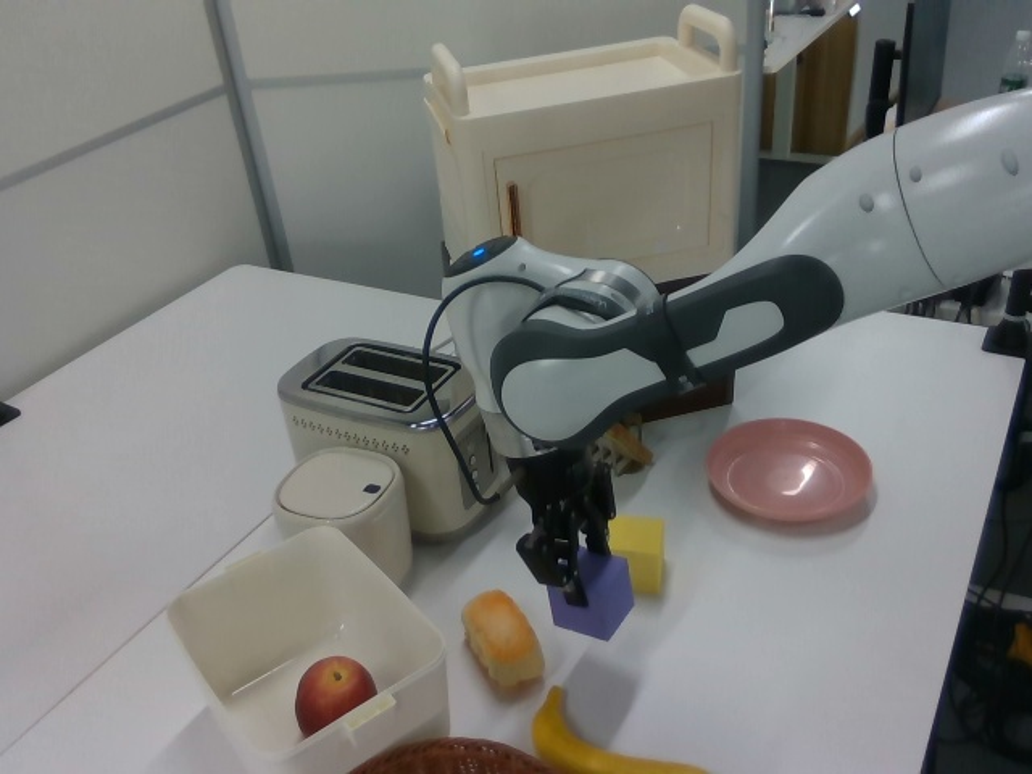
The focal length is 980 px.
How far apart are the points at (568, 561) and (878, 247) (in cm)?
42.2
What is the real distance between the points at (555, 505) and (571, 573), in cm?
7.1
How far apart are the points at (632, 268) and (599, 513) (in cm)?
26.3
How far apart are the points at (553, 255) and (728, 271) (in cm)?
18.6
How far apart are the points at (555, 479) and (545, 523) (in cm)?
4.6
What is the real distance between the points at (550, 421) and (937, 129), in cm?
30.9
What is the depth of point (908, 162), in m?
0.595
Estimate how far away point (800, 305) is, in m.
0.612
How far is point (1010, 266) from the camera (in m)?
0.605
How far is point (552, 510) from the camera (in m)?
0.878
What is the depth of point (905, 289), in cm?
62.0
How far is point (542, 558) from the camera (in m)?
0.865
